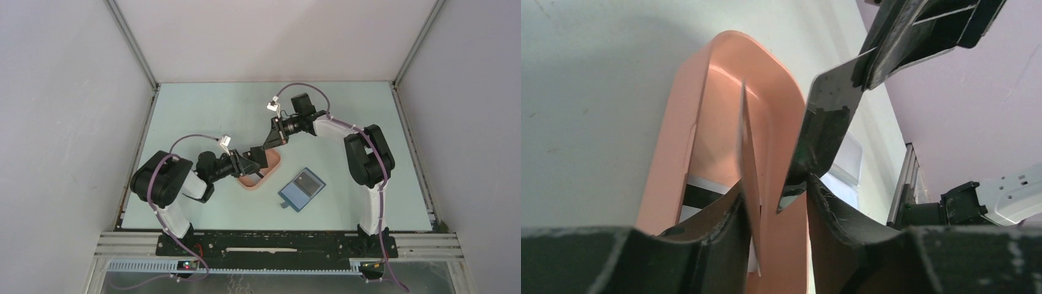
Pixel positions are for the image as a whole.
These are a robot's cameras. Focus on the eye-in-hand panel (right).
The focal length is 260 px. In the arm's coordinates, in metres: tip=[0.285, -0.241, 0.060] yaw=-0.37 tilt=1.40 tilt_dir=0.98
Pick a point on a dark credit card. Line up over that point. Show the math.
Dark credit card: at (828, 122)
Going straight down, the gripper lands at: (780, 179)
Error right in the image ≈ -0.017 m, after correcting for the viewing angle (in raw pixels, the point is right of the landing spot)
Error up in the image ≈ 0.014 m
Image right, in the arm's axes = (cos(yaw), sin(yaw)) = (cos(-0.37), sin(-0.37)) = (0.932, -0.362)
Image up, in the arm's axes = (-sin(yaw), cos(yaw)) = (0.362, 0.932)
Move = error right × image right + error up × image up = -0.017 × (0.932, -0.362) + 0.014 × (0.362, 0.932) = (-0.011, 0.019) m
Target = tip + move = (0.285, -0.241) + (-0.011, 0.019) = (0.274, -0.222) m
Length of the move = √((-0.011)² + 0.019²) = 0.022 m
Already lined up (within 0.02 m)? 0.022 ≥ 0.02, so no
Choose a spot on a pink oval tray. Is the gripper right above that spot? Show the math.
Pink oval tray: at (723, 61)
Going straight down, the gripper lands at: (780, 179)
Error right in the image ≈ -0.019 m
Error up in the image ≈ 0.095 m
Image right, in the arm's axes = (cos(yaw), sin(yaw)) = (cos(-0.37), sin(-0.37)) = (0.932, -0.362)
Image up, in the arm's axes = (-sin(yaw), cos(yaw)) = (0.362, 0.932)
Move = error right × image right + error up × image up = -0.019 × (0.932, -0.362) + 0.095 × (0.362, 0.932) = (0.017, 0.095) m
Target = tip + move = (0.285, -0.241) + (0.017, 0.095) = (0.302, -0.146) m
Length of the move = √(0.017² + 0.095²) = 0.097 m
Lined up (within 0.02 m)? 0.097 ≥ 0.02, so no
